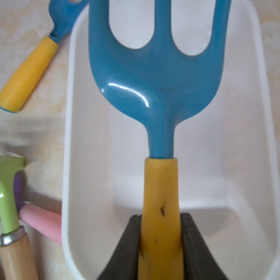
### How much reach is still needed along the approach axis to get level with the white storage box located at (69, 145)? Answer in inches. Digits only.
2.0

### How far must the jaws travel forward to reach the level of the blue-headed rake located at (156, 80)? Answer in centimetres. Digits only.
3.2

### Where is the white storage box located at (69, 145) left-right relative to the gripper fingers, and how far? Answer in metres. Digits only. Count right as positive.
-0.075

